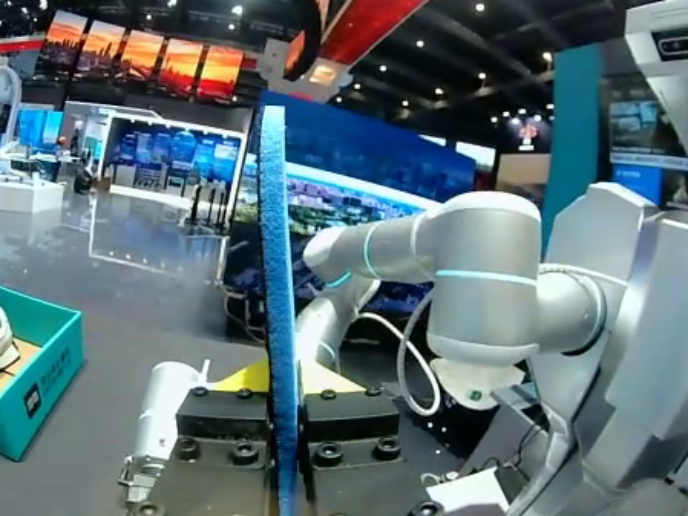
What's the distance to pixel [66, 39] from the camera position? Roughly is fine.
4.0 m

distance camera pixel [172, 9]
Roughly is fine.
4.6 m

So which is further, pixel [95, 91] or pixel [138, 409]?
Pixel [95, 91]

Where along the depth axis is pixel [466, 369], counting from the camera? Roughly is fine.
1.9 m

From where this photo was taken, how far away is pixel [175, 114]? Roughly is fine.
5.9 m

What depth would a depth sensor at the camera report for pixel [80, 241]? Roughly is fine.
3.4 m

Please estimate how far pixel [466, 369] lies from pixel [95, 91]. Roughly is fine.
8.2 m

Measure the straight-line distance from pixel [66, 39] to pixel [80, 241]. Roughly is fine.
5.5 m

